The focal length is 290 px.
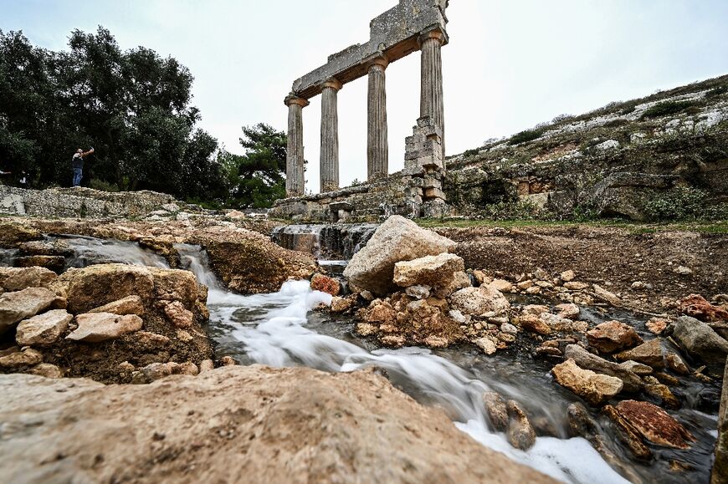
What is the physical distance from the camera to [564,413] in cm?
178

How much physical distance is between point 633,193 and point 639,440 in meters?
5.97

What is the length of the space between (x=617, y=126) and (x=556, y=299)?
23.7m

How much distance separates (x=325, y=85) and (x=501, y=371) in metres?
13.5

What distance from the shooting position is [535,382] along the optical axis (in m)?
2.07

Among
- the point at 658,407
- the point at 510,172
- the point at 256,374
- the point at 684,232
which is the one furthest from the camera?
the point at 510,172

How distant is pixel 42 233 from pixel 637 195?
9.72 meters

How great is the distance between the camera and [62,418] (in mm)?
834

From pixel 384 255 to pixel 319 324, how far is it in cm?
106

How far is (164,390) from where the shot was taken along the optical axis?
1.07 m

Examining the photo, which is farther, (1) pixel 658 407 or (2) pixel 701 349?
(2) pixel 701 349

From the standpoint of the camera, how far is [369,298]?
353cm

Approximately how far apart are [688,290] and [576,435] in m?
2.80

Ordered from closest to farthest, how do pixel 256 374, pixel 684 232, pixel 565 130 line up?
pixel 256 374
pixel 684 232
pixel 565 130

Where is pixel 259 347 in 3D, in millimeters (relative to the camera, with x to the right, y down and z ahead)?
(-943, 955, 2635)

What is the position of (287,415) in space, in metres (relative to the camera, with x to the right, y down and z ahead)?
(-0.23, 0.53, 0.88)

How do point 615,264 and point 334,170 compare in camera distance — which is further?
point 334,170

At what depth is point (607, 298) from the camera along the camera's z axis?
3189mm

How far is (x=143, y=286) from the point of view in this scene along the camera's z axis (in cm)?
246

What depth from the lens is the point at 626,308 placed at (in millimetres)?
3029

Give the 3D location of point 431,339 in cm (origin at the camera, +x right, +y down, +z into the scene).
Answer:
(61, 88, 262)

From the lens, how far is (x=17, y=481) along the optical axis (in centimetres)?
62
